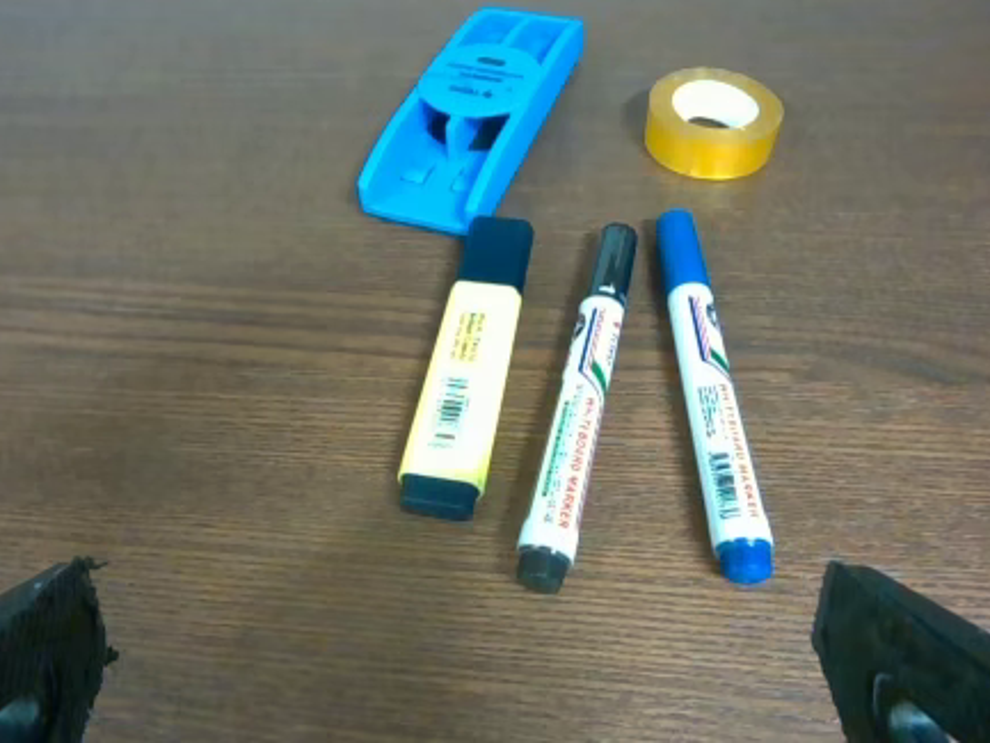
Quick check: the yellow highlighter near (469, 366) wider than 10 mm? Yes.
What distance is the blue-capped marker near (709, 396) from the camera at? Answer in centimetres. That's 22.9 cm.
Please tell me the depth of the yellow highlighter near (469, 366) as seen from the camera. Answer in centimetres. Maybe 23.5 cm.
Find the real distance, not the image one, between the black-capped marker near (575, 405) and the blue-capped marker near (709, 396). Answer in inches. That's roughly 1.6 in.
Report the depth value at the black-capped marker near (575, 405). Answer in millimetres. Roughly 230 mm.
